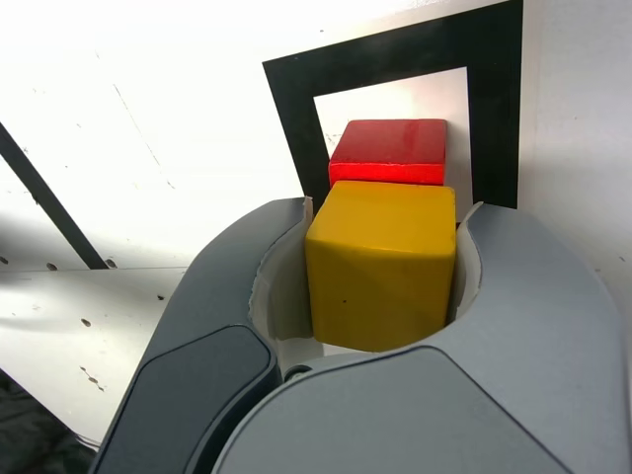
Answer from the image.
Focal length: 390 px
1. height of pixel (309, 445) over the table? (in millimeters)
139 mm
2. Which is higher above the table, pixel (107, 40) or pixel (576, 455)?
pixel (576, 455)
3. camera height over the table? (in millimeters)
161 mm
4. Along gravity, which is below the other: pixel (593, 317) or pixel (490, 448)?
pixel (593, 317)
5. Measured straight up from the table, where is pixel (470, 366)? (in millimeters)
122 mm
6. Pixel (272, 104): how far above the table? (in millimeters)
0 mm
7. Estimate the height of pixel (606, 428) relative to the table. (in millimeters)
128 mm
